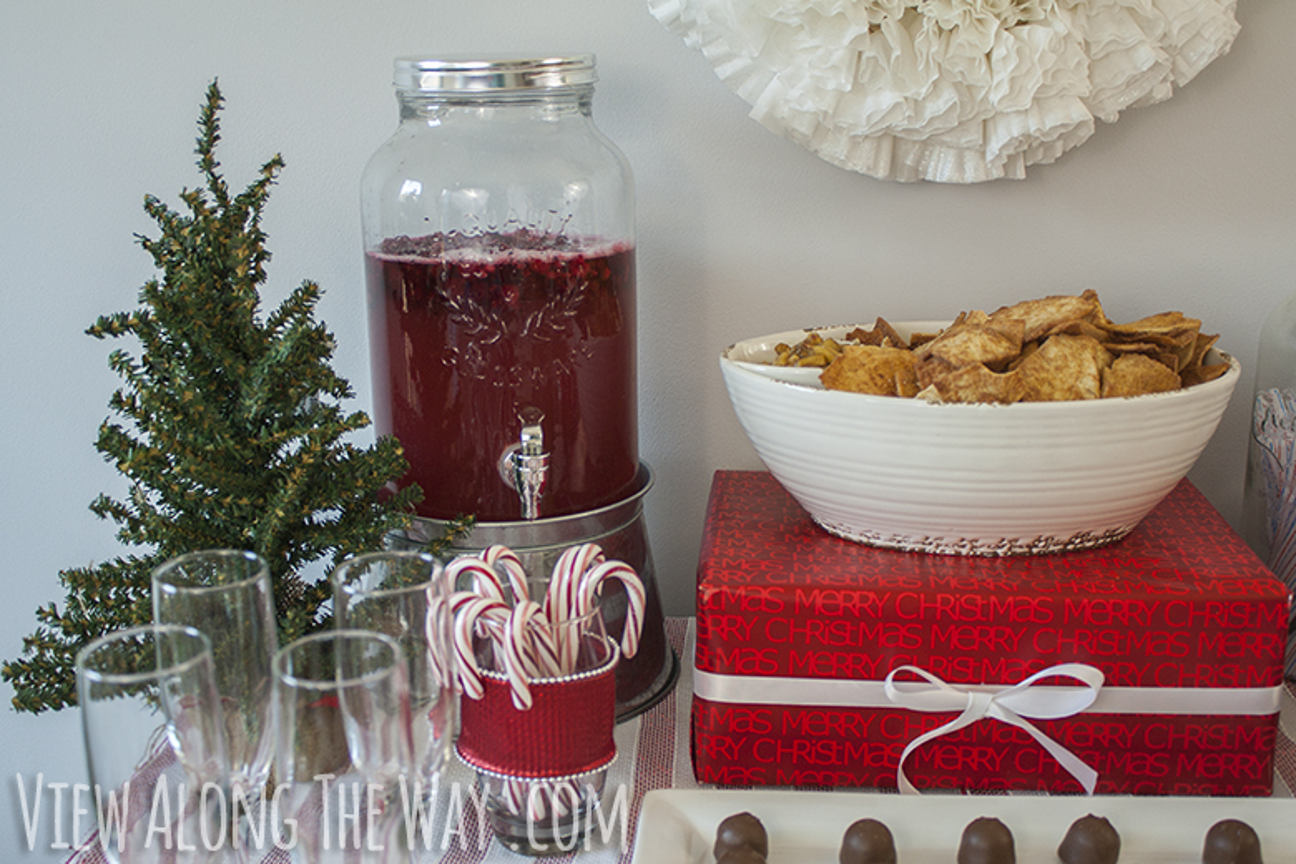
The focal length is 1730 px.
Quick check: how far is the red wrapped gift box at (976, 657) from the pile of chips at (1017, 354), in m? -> That's roughly 0.194 metres.
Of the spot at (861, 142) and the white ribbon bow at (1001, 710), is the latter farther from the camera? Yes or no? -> no
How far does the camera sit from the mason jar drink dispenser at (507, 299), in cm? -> I'd estimate 109.6 centimetres.
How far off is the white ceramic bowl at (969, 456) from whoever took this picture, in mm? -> Maybe 1045 millimetres.
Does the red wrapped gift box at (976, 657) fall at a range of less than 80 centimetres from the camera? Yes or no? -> no
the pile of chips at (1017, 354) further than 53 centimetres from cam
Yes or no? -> yes
